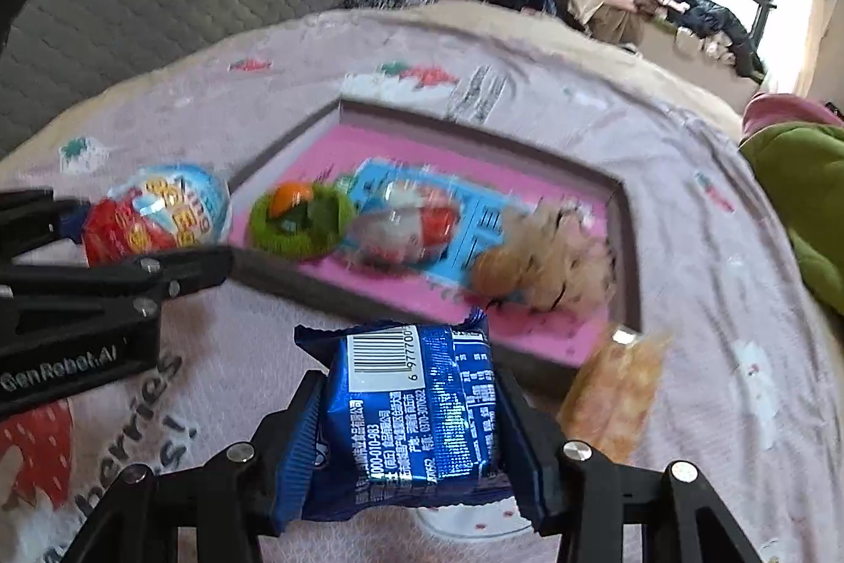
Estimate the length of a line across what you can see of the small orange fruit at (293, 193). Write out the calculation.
Physical span ≈ 3.3 cm
Opposite edges: (268, 206), (311, 184)
Apparent span = √((311 - 268)² + (206 - 184)²) = 48 px
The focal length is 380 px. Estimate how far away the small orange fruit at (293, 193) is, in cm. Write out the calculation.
Distance = focal length × physical span / apparent span = 380 × 3.3 / 48 = 26.1 cm
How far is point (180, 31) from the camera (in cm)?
55.8
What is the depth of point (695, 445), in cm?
17.3
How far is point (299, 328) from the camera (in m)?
0.120
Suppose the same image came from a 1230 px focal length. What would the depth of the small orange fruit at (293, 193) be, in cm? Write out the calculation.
Distance = focal length × physical span / apparent span = 1230 × 3.3 / 48 = 84.6 cm
